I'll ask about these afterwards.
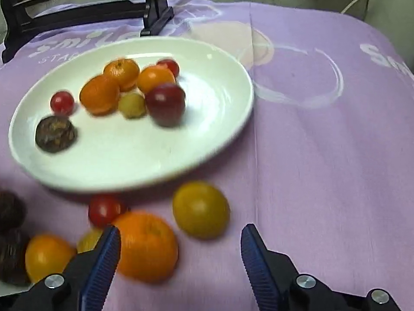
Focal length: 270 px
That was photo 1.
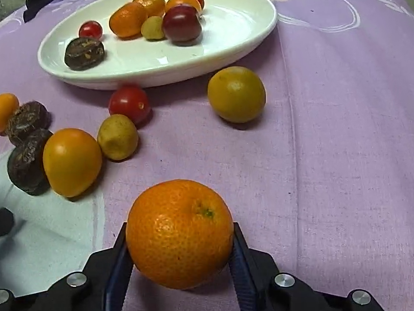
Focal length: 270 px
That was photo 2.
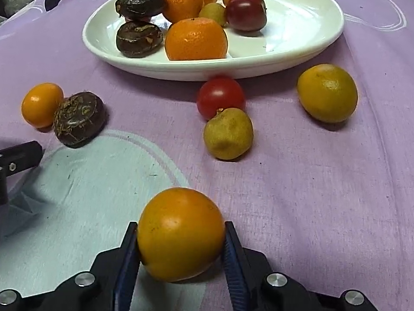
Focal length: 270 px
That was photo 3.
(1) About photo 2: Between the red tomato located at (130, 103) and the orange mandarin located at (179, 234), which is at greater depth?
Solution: the red tomato
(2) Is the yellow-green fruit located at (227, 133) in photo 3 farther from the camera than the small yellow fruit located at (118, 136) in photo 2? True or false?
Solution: false
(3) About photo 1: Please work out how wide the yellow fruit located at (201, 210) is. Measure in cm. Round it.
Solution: about 4 centimetres
